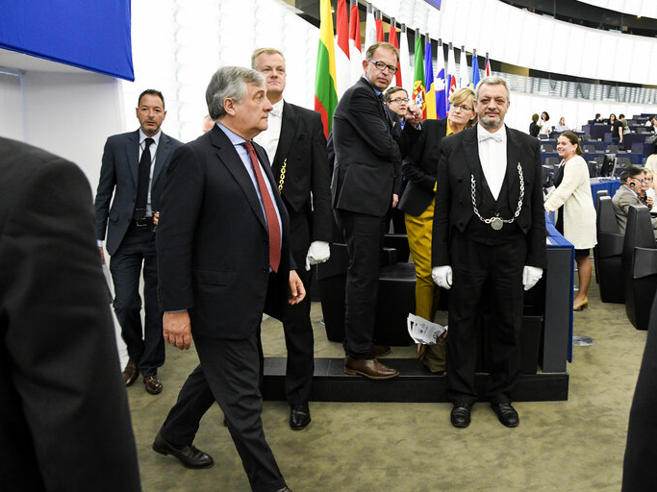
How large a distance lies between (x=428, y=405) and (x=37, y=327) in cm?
263

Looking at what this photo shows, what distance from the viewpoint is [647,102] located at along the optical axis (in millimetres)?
27065

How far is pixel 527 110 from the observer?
23952 mm

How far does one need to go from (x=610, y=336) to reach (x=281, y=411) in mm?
2564

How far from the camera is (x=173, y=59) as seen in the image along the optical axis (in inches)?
180

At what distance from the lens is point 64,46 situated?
2761 mm

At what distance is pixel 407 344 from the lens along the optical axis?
3930 mm

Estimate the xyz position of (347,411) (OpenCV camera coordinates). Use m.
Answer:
(0.10, 0.85, 3.05)

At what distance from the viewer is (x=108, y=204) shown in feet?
10.9

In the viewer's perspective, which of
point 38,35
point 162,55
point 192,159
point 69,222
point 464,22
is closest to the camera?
point 69,222

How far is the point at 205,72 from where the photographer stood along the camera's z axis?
502 cm

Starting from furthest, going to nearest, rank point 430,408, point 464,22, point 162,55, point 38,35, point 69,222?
point 464,22
point 162,55
point 430,408
point 38,35
point 69,222

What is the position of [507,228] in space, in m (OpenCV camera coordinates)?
(0.84, -0.08, 2.79)

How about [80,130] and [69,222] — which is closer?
[69,222]

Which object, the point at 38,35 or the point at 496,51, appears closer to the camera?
the point at 38,35

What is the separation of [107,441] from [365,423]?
7.34 feet

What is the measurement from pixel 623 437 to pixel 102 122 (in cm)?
328

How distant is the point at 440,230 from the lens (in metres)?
2.91

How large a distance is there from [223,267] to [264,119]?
21.7 inches

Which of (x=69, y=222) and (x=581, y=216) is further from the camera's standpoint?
(x=581, y=216)

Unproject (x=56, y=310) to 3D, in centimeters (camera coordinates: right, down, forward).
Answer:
(-35, 8, 76)

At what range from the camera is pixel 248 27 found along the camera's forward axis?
5.78 meters

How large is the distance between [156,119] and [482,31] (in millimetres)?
19828
